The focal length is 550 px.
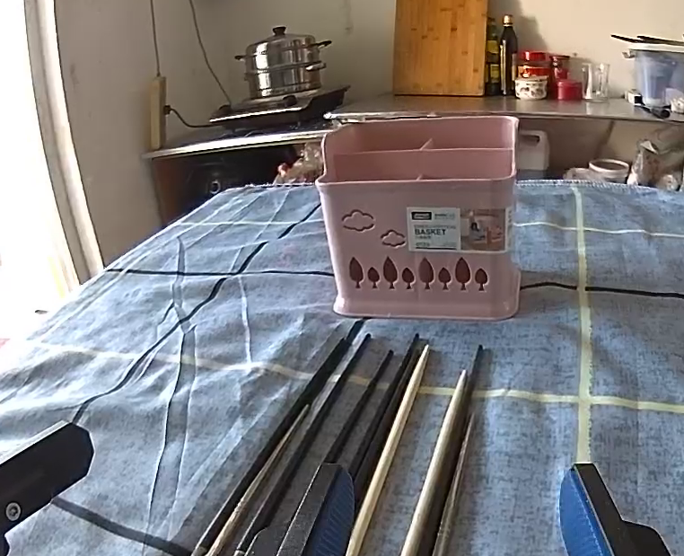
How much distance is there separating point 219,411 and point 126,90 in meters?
1.548

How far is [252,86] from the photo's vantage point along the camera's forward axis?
166.2 centimetres

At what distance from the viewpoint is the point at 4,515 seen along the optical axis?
119 millimetres

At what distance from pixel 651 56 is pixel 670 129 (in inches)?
8.86

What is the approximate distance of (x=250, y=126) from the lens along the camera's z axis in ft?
5.233

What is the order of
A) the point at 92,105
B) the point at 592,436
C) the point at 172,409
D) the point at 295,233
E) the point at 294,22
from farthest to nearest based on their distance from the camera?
the point at 294,22
the point at 92,105
the point at 295,233
the point at 172,409
the point at 592,436

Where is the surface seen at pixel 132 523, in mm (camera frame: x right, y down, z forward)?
(-120, 127, 266)

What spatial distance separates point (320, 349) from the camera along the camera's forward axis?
0.402 meters

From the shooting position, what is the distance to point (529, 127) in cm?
160.6

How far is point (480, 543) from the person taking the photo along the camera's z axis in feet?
0.728

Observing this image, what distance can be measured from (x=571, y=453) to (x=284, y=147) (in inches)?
60.32

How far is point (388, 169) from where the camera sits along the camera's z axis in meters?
0.436

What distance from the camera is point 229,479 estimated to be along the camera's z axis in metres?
0.290

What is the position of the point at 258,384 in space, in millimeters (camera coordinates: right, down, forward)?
(-57, 71, 368)

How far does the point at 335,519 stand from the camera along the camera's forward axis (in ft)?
0.331

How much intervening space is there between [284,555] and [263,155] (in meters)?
1.717

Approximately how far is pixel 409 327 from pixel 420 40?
1.518 meters

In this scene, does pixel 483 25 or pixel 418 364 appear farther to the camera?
pixel 483 25

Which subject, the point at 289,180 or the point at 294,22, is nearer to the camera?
the point at 289,180

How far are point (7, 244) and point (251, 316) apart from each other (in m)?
2.806

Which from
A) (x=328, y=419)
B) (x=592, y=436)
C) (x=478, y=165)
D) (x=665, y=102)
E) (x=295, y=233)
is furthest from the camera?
(x=665, y=102)

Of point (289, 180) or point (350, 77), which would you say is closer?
point (289, 180)

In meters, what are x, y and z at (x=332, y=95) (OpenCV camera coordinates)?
(-0.046, -0.575, 1.690)
